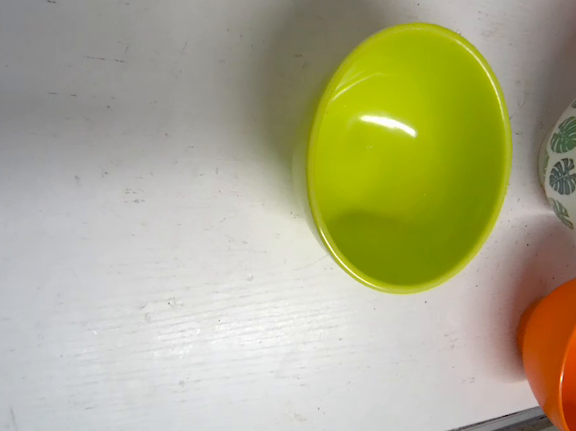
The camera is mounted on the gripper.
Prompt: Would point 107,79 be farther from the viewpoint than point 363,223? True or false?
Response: false

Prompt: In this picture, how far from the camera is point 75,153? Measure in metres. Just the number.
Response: 0.191

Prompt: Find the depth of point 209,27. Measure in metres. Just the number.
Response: 0.207

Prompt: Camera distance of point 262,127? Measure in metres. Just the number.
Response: 0.223

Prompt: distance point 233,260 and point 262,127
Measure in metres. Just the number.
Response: 0.066

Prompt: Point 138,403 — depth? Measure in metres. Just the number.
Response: 0.216

